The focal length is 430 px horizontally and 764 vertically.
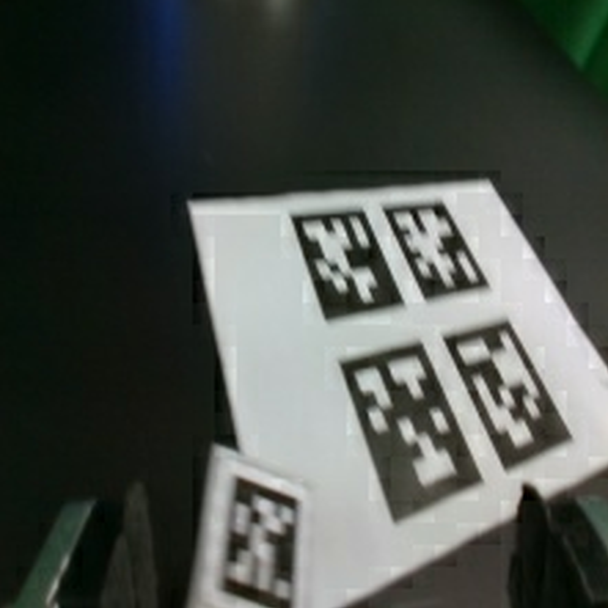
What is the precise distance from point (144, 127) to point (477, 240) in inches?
7.90

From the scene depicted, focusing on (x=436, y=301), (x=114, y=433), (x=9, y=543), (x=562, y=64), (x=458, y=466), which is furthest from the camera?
(x=562, y=64)

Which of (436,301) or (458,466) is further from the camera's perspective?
(436,301)

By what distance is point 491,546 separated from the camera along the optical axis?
0.567 feet

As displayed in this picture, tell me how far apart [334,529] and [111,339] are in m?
0.096

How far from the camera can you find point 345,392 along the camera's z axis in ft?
0.623

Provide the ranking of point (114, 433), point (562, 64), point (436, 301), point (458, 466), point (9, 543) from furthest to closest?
point (562, 64), point (436, 301), point (458, 466), point (114, 433), point (9, 543)

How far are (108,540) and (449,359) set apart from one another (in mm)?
177

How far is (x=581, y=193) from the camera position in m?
0.337

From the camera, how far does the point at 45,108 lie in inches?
8.94

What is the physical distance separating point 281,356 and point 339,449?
0.114 feet

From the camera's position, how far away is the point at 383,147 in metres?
0.296

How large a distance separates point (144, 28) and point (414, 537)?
24.5 centimetres

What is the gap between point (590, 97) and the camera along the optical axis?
44.9 centimetres

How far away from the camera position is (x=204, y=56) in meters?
0.293

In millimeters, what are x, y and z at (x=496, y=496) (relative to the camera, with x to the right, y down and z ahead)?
(81, 46, 184)

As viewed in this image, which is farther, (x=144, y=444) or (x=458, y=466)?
(x=458, y=466)

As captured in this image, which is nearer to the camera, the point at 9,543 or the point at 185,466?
the point at 9,543

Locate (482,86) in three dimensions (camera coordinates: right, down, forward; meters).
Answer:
(0.160, -0.109, 0.388)

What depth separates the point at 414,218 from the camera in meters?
0.265

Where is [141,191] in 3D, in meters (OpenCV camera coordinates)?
(-0.080, -0.031, 0.216)

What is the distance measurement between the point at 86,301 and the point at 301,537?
0.111 meters

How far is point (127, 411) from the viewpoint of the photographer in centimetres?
16.1
